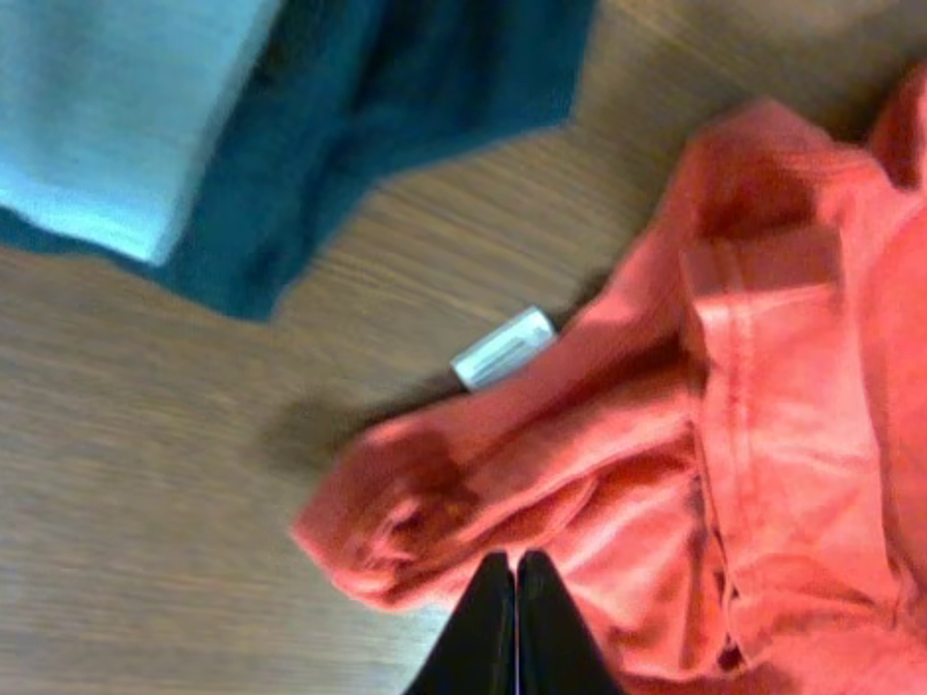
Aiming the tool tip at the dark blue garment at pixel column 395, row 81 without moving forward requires 3.0 centimeters left and 6.4 centimeters up.
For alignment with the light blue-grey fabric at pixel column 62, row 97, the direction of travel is left.
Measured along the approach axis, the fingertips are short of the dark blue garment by 9.4 centimeters.
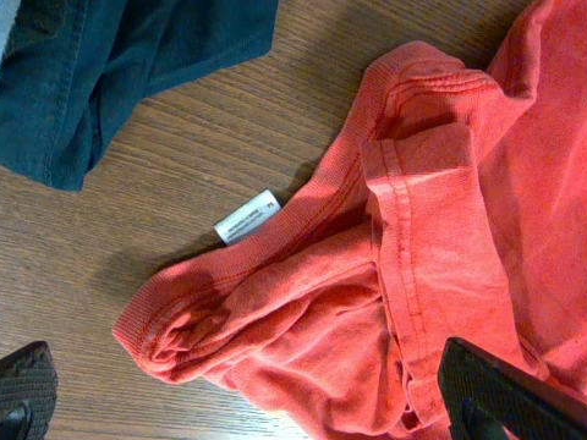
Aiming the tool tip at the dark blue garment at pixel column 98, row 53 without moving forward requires 5.3 centimeters left and 6.4 centimeters up.
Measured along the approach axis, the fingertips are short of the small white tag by 11.0 centimeters.
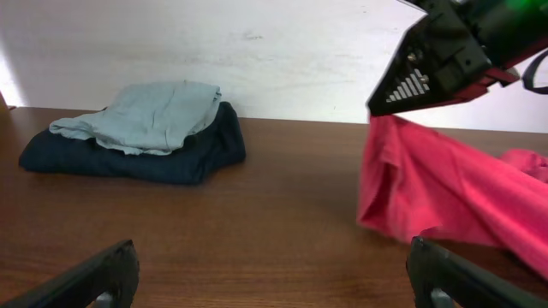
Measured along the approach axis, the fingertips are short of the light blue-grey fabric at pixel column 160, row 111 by 34.9 centimeters.
